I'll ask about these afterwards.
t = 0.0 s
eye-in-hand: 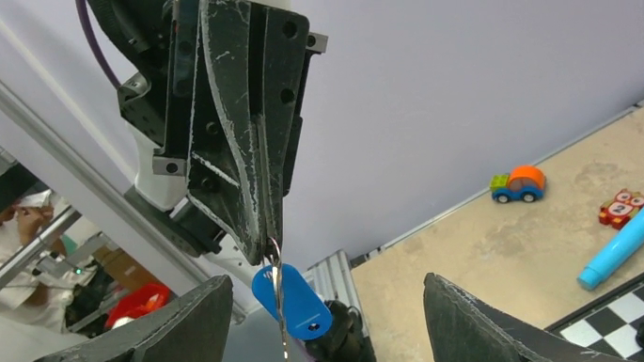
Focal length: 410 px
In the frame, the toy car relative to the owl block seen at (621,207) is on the left.
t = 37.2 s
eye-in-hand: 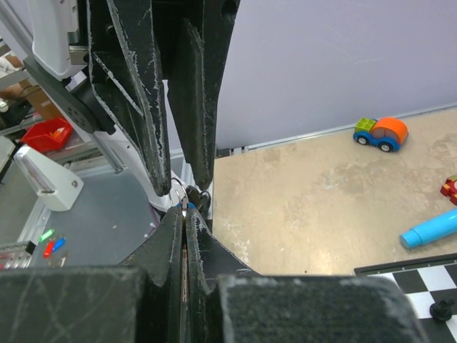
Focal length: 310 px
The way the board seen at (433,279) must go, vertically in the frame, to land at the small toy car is up.
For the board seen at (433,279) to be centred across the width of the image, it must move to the left.
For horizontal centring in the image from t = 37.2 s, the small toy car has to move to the left.
